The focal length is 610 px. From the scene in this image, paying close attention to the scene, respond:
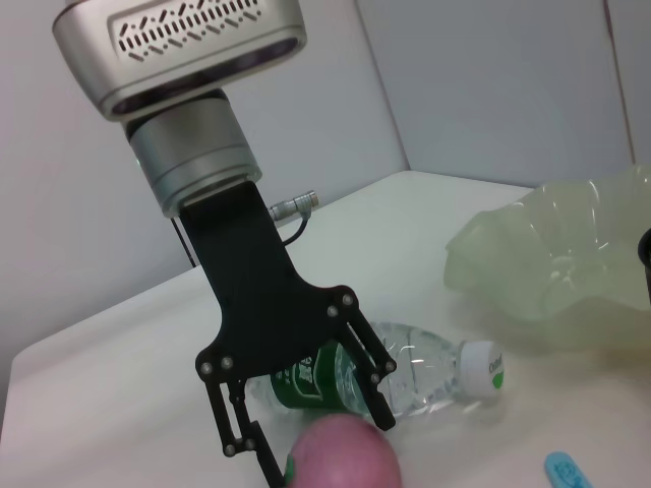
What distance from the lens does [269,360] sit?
0.987 ft

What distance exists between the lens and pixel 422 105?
0.817 m

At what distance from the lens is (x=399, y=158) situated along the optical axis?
0.927m

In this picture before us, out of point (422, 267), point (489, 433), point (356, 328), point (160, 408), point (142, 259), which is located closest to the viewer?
point (356, 328)

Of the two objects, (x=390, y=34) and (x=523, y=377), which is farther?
(x=390, y=34)

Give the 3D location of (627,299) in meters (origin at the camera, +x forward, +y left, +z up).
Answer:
(0.437, -0.207, -0.038)

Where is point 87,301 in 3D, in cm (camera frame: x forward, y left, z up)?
(82.6, 32.5, -7.5)

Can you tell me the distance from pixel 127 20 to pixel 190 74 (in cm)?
2.9

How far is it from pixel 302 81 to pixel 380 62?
0.112 metres

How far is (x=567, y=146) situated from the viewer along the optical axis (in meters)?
0.619

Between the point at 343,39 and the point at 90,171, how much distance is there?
0.383 meters

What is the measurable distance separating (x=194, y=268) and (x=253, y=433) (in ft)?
1.802

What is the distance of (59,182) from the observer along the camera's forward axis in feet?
2.566

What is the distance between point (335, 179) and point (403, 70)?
18.5 cm

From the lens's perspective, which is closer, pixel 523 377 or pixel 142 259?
pixel 523 377

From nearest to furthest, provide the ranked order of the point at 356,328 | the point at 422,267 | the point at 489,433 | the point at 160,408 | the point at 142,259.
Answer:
the point at 356,328 → the point at 489,433 → the point at 160,408 → the point at 422,267 → the point at 142,259

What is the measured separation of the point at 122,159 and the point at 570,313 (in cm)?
63.2

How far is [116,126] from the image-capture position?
80.2 centimetres

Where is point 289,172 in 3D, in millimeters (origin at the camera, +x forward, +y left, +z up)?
(888, 62, 106)

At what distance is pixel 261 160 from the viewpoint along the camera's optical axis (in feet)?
2.862

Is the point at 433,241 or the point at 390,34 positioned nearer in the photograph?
the point at 433,241

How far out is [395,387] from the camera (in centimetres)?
38.7

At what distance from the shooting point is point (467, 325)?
0.480 metres
